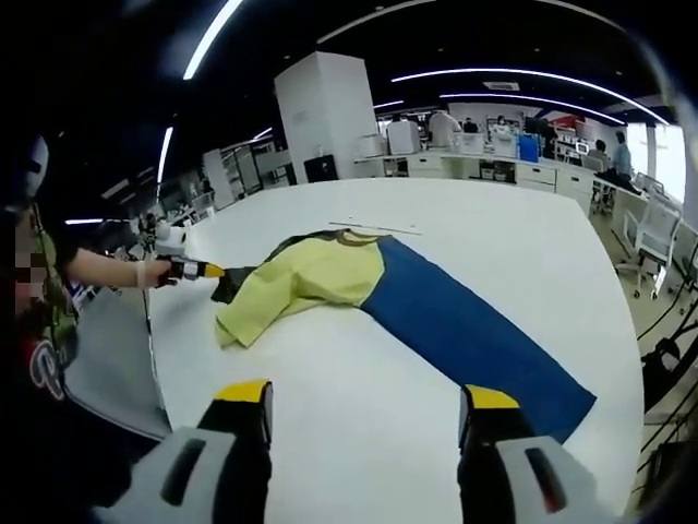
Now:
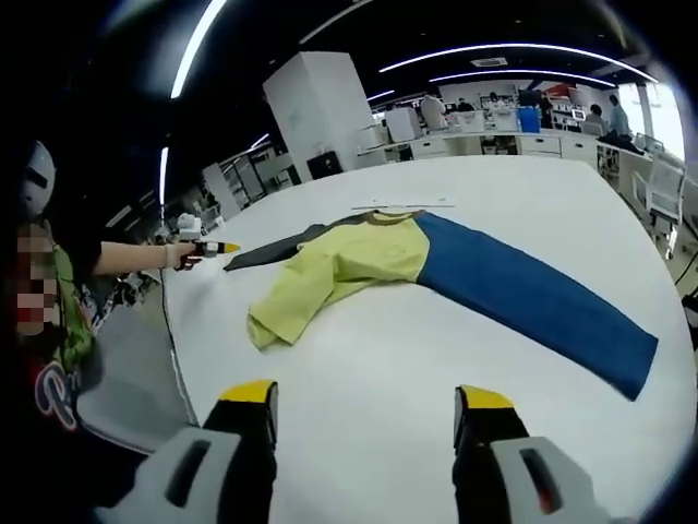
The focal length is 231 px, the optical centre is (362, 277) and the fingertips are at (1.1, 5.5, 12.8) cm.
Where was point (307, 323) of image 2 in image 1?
[262, 331]
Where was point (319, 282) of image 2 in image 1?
[278, 294]
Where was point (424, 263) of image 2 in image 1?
[372, 291]
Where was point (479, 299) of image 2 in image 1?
[412, 334]
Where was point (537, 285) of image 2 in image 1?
[473, 328]
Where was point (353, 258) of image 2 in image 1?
[309, 277]
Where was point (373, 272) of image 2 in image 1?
[323, 293]
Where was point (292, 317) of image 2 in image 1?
[251, 323]
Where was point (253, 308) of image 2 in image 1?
[219, 310]
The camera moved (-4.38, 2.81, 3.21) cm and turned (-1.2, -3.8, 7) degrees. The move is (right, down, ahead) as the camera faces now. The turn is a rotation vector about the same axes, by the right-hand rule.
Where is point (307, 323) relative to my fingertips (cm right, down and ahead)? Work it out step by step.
Same point in image 1: (262, 331)
Lens distortion: too large to triangulate
Depth by eye ~ 28.7 cm
Right of the camera ~ -7.0 cm
Down from the camera ~ 5.9 cm
Offset = (right, down, depth) - fingertips = (-7.0, 5.9, 28.7) - (1.1, 5.5, 12.8) = (-8.1, 0.4, 15.9) cm
Between the fingers? no
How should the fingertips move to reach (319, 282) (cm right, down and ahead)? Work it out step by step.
Same point in image 1: (278, 294)
Lens distortion: too large to triangulate
Depth by eye ~ 30.6 cm
Right of the camera = (x - centre x) * depth / focal length = (319 - 362) * 30.6 / 231 = -5.7 cm
Down from the camera = (y - centre y) * depth / focal length = (282 - 277) * 30.6 / 231 = 0.7 cm
Offset = (right, down, depth) - fingertips = (-5.7, 0.7, 30.6) - (1.1, 5.5, 12.8) = (-6.8, -4.8, 17.8) cm
Between the fingers? no
